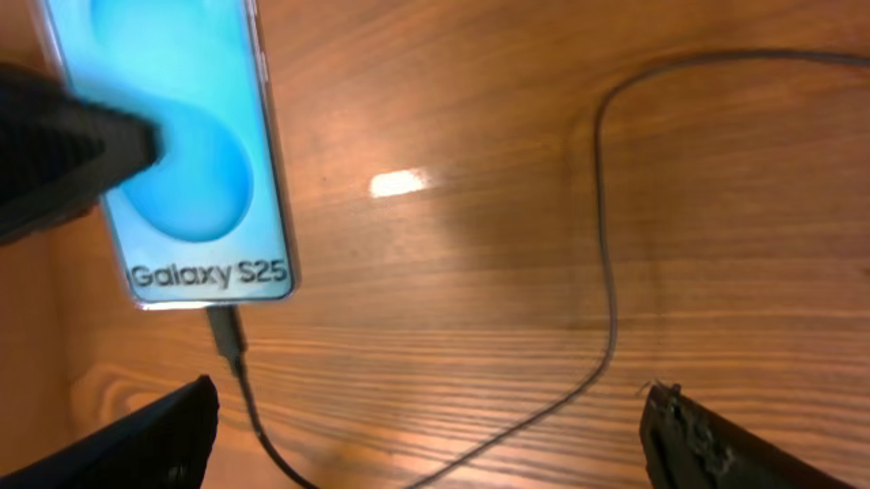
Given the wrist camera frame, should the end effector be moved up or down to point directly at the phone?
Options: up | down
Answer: up
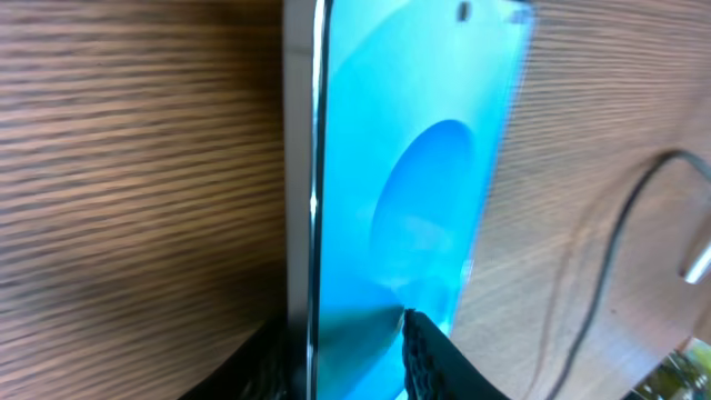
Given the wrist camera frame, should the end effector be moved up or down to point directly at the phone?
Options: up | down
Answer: up
